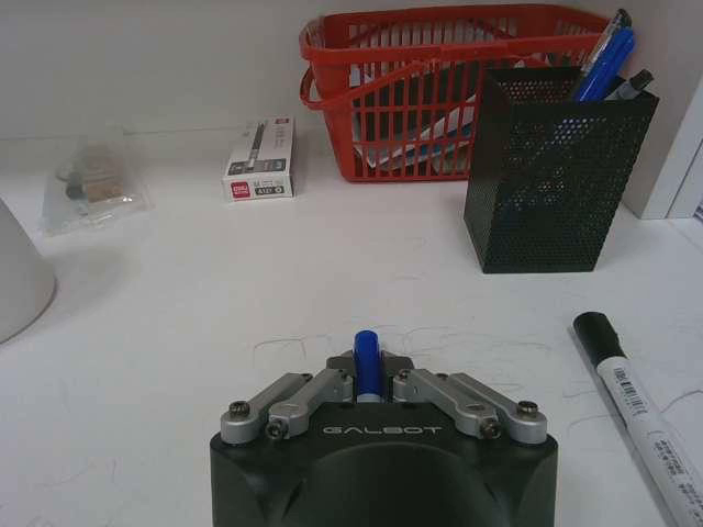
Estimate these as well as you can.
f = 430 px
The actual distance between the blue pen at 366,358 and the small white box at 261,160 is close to 9.7 in.
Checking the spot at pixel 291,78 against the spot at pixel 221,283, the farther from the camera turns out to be the spot at pixel 291,78.
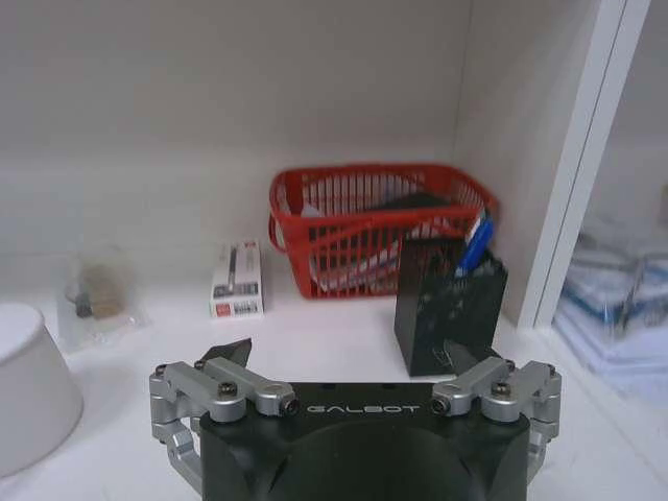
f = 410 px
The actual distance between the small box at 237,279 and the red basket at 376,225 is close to 7.0 in.
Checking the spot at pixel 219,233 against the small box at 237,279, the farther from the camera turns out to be the spot at pixel 219,233.
